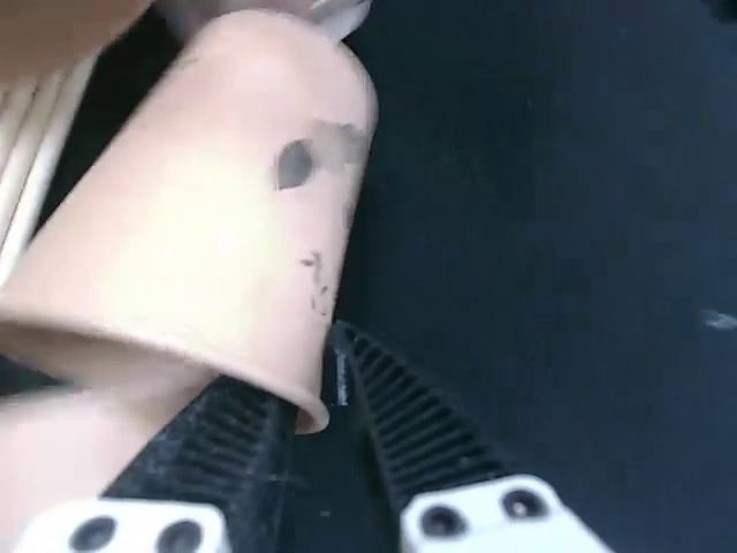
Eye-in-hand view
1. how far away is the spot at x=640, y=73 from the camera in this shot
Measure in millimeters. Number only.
292
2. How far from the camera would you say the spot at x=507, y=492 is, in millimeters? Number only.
81
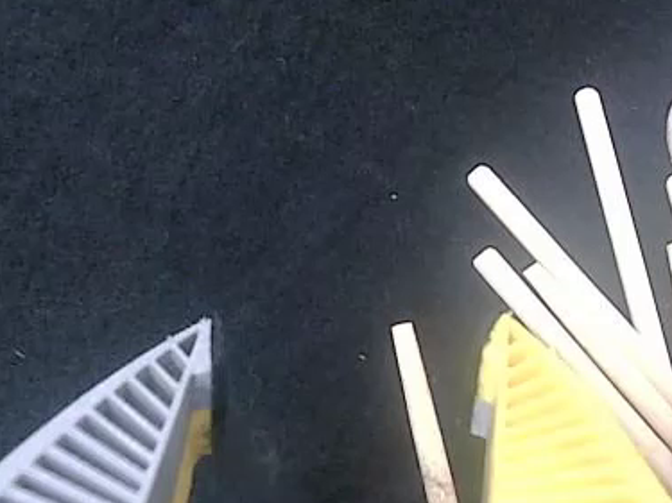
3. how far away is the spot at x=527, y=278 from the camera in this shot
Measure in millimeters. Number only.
188
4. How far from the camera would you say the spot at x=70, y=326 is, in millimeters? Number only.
172
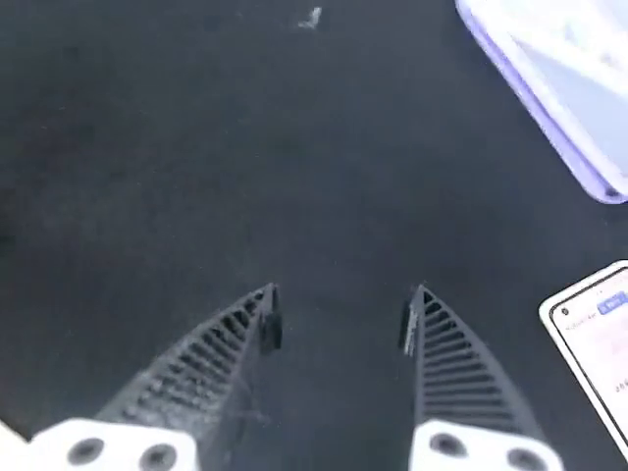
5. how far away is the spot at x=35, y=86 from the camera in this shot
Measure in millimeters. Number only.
289
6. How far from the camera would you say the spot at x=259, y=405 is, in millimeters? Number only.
249
